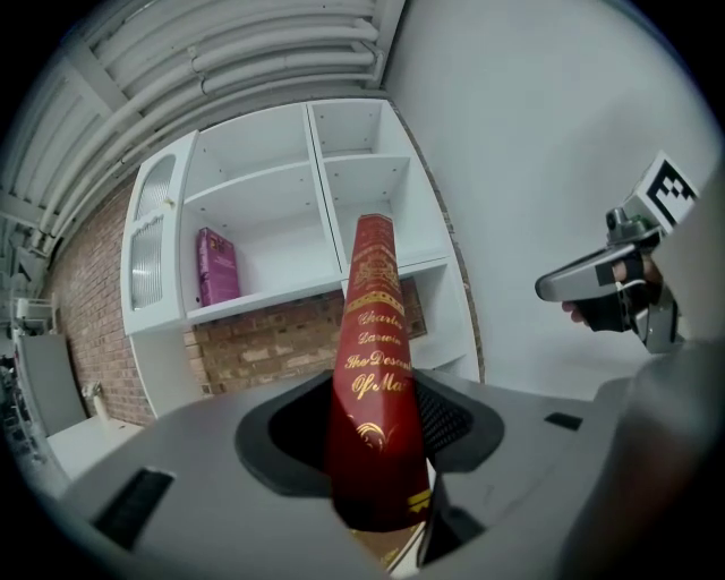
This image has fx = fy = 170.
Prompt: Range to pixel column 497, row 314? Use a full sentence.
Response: The distance between the lens and pixel column 497, row 314 is 63.9 centimetres.

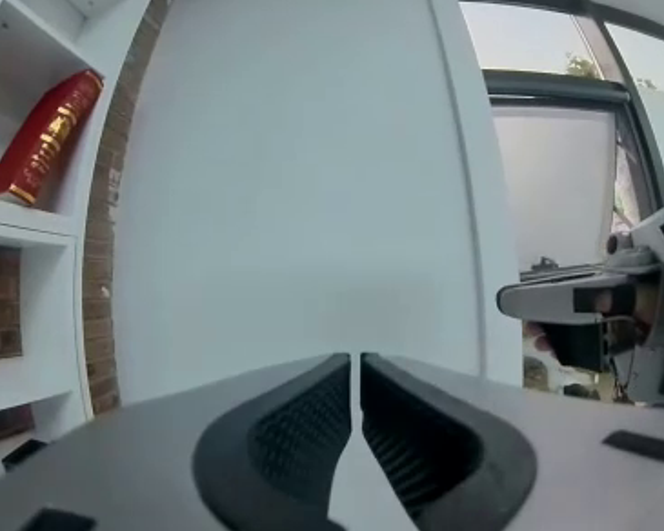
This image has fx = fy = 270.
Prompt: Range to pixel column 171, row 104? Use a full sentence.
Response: The distance between the lens and pixel column 171, row 104 is 74.0 centimetres.

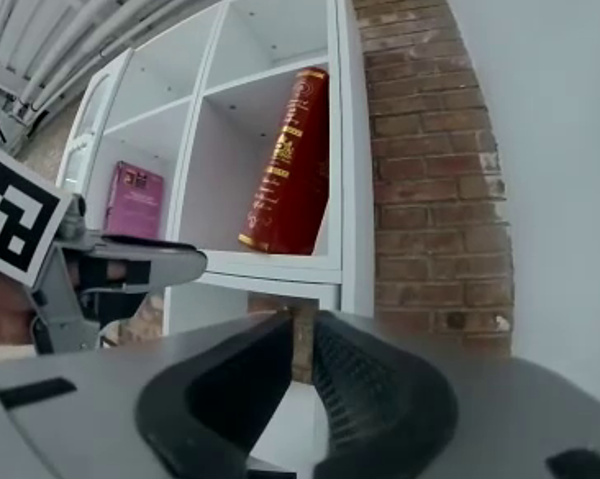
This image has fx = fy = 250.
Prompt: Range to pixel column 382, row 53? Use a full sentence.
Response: The distance between the lens and pixel column 382, row 53 is 57.5 centimetres.

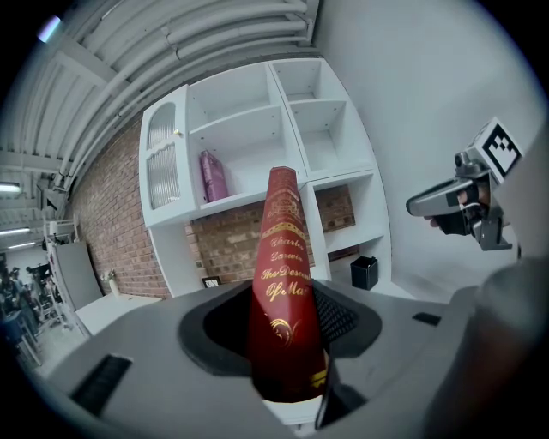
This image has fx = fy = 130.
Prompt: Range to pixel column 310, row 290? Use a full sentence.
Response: The distance between the lens and pixel column 310, row 290 is 9.3 centimetres.

